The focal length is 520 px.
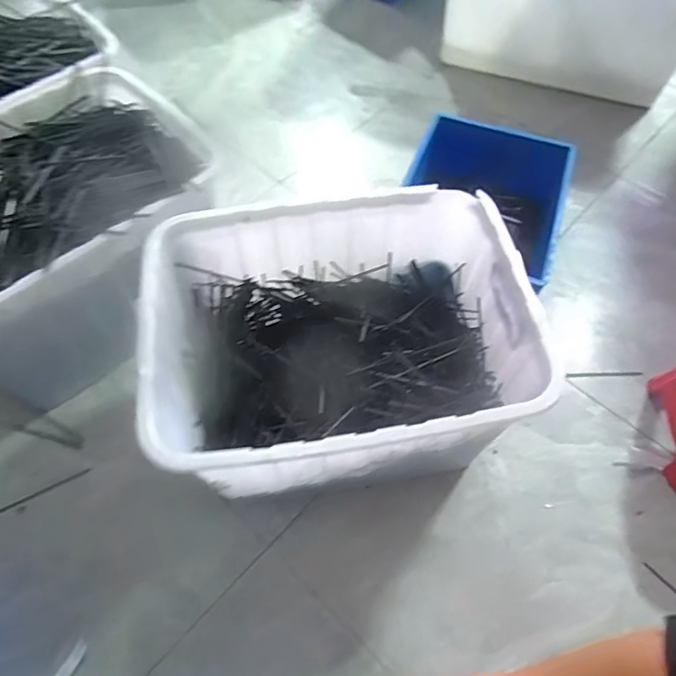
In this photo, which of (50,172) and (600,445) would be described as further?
(600,445)

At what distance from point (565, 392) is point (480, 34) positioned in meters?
1.411

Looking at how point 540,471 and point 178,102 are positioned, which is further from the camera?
point 178,102

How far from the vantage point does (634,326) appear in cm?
139.7

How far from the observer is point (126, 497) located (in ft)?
4.011

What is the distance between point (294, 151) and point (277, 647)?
1.437m

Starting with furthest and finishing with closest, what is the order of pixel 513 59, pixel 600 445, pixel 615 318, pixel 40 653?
1. pixel 513 59
2. pixel 615 318
3. pixel 600 445
4. pixel 40 653

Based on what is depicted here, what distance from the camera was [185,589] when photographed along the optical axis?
113.2cm

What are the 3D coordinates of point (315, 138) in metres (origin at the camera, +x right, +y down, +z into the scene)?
(-0.078, -0.677, 1.779)

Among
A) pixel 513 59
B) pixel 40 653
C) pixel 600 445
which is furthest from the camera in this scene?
pixel 513 59

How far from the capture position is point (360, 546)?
3.555 ft

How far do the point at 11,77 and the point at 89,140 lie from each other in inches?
10.66

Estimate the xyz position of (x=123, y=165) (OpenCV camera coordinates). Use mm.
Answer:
(-484, -389, 1183)

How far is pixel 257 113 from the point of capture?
5.939ft

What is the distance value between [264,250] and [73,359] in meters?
0.510

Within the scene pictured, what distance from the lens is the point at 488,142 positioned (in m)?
1.529

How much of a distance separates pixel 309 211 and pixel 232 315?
314 millimetres

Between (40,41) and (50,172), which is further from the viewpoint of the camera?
(40,41)

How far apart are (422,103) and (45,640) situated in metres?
1.787

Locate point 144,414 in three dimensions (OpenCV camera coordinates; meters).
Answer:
(-0.306, 0.121, 0.829)

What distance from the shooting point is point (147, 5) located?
6.952 ft

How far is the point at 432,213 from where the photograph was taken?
1185mm

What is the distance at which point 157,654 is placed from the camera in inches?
39.81
